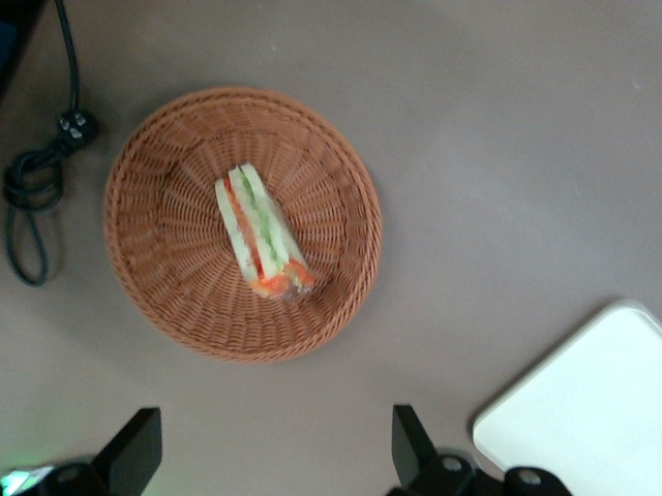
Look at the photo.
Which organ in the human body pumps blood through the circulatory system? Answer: The heart pumps blood through the circulatory system.
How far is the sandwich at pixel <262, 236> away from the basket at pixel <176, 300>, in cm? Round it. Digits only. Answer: 17
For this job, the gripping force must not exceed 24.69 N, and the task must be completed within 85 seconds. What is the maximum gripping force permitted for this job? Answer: The maximum permitted gripping force is 24.69 N.
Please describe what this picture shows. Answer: The picture shows, from above, a round woven basket holding a wrapped sandwich, with a coiled cable to the left, a pale rounded panel to the right and dark gripper parts along the lower edge.
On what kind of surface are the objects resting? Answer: The objects are resting on a plain, smooth grey surface.
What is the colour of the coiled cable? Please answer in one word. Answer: Black
